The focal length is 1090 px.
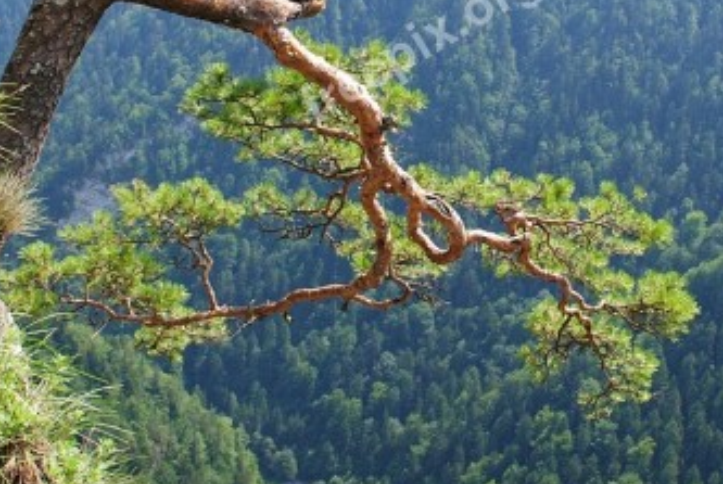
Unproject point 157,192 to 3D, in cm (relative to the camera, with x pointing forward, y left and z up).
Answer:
(885, 159, 42)

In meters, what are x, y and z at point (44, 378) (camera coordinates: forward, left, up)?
(5.14, 1.39, -0.59)

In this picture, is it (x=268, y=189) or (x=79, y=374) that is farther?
(x=268, y=189)

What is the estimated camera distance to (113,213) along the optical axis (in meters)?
9.00

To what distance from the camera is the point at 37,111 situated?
5977mm

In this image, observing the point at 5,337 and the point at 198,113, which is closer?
the point at 5,337

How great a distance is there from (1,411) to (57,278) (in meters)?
3.72

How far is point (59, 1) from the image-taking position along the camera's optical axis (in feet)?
19.1

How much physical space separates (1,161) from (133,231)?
302 centimetres

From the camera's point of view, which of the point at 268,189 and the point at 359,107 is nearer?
the point at 359,107

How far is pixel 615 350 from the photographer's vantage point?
866 cm

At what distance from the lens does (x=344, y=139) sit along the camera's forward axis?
7555mm

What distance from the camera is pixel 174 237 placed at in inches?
350

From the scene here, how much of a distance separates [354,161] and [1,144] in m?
2.65

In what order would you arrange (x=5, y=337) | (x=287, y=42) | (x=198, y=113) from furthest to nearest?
(x=198, y=113) > (x=287, y=42) > (x=5, y=337)

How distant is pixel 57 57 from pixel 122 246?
277cm

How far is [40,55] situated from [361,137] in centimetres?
209

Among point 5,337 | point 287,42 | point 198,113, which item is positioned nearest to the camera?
point 5,337

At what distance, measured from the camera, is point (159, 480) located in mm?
80697

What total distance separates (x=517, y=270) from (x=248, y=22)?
10.3 feet

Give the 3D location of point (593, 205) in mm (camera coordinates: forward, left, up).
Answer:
(8123, -1759, 280)

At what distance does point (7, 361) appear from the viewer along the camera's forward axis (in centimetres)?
507

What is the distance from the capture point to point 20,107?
5944 mm
